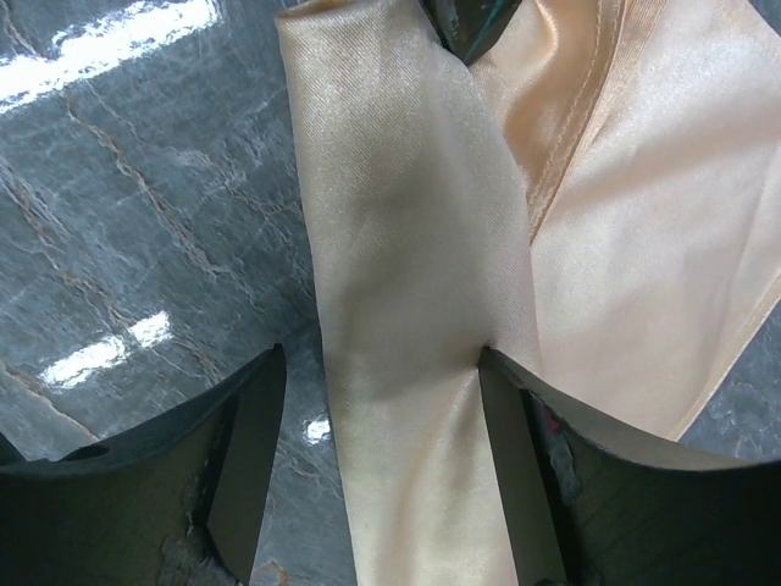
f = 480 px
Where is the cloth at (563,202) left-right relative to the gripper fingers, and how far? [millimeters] Probably 63 mm to the right.
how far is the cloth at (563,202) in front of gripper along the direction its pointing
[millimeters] Looks like 49 mm.
